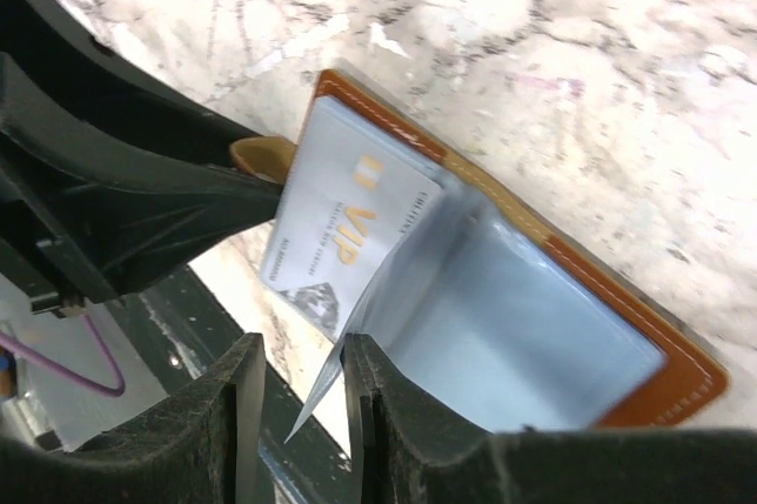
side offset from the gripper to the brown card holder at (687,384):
0.10 m right
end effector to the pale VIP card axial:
0.06 m
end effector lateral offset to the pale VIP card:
0.02 m right
